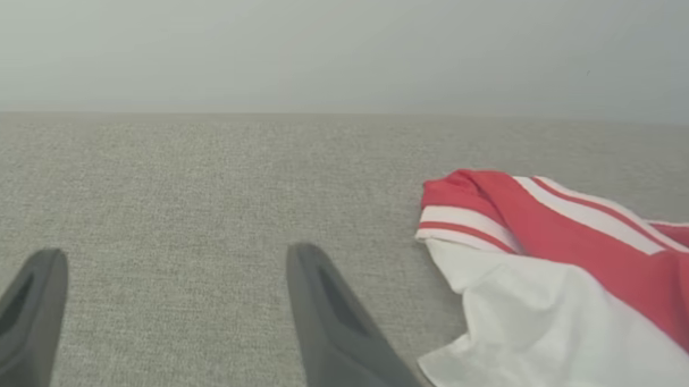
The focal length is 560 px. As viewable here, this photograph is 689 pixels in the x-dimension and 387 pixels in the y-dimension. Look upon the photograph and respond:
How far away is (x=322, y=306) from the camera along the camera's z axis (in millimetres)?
87

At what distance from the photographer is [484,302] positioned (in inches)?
7.78

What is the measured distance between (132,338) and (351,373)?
5.78 inches

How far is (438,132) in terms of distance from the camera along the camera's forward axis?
383mm

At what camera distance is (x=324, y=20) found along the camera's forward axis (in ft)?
1.836

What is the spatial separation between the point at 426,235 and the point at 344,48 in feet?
1.192

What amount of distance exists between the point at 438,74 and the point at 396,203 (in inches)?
13.37

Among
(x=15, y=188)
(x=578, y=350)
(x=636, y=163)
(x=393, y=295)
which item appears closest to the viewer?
(x=578, y=350)

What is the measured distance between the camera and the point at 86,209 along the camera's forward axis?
0.261 metres

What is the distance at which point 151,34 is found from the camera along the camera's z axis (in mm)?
546

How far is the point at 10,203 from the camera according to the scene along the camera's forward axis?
0.259 m

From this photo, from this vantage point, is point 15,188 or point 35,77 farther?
point 35,77

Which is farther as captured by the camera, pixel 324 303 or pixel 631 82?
pixel 631 82

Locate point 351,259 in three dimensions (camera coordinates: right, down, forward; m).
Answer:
(0.002, 0.029, 0.249)

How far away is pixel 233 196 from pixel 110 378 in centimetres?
12.5

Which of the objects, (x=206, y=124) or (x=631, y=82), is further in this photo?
(x=631, y=82)

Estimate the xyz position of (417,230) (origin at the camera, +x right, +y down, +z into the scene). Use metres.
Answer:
(0.032, 0.018, 0.273)

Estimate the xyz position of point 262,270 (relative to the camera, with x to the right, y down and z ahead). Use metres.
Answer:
(-0.035, 0.033, 0.236)

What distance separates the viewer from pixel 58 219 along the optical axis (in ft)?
0.820

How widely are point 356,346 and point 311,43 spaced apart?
52.0 cm

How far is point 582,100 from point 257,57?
1.089 ft

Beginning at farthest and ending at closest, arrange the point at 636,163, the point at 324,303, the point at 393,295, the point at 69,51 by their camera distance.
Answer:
the point at 69,51 > the point at 636,163 > the point at 393,295 > the point at 324,303

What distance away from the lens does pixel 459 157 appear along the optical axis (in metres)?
0.347
